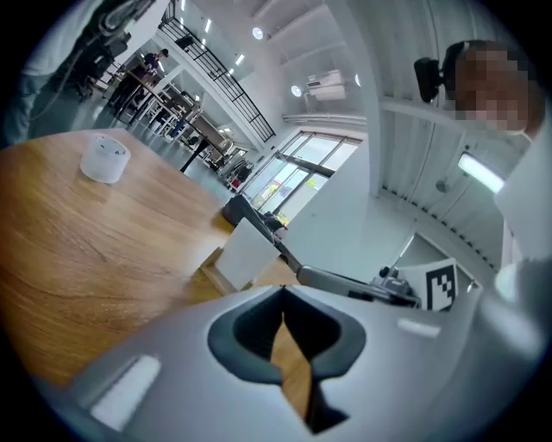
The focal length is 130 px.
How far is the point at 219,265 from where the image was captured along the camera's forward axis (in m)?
0.24

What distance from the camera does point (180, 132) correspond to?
3.29 meters

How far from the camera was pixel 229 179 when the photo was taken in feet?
15.63

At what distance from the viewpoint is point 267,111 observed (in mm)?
4830

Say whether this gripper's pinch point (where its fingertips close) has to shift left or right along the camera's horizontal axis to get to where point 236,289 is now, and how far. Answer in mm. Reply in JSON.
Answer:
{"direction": "left", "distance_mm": 92}

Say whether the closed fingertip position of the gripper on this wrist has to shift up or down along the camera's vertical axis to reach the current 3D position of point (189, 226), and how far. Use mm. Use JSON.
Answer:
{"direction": "up", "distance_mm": 35}

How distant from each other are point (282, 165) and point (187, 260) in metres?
5.11

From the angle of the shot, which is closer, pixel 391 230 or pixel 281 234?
pixel 391 230

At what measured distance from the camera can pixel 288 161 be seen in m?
4.76

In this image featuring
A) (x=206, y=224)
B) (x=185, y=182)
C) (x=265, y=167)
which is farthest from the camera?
(x=265, y=167)

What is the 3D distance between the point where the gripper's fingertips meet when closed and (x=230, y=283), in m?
0.18

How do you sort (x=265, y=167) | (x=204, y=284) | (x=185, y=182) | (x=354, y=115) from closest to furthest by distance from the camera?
(x=204, y=284), (x=185, y=182), (x=354, y=115), (x=265, y=167)

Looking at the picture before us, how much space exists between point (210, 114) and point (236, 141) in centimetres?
174.3

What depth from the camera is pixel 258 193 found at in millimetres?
4740

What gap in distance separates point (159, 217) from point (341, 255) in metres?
2.76

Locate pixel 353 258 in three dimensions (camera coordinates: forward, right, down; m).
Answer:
(2.288, 1.452, 0.759)

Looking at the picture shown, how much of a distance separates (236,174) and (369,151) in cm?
435.9

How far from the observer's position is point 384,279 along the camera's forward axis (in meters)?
0.14

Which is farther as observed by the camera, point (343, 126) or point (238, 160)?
point (238, 160)

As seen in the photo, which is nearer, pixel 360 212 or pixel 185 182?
pixel 185 182

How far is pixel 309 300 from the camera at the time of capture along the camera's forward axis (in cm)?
7.5

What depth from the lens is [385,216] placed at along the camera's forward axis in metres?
2.22

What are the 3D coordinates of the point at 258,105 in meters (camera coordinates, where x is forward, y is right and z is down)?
(4.477, -0.883, -4.894)

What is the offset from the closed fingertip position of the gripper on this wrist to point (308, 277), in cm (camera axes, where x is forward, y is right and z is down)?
(3.1, 2.6, 1.3)

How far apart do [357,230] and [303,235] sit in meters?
1.19

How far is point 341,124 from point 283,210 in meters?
3.70

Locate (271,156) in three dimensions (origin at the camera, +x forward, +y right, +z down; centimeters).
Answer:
(500.6, -31.4, -259.0)
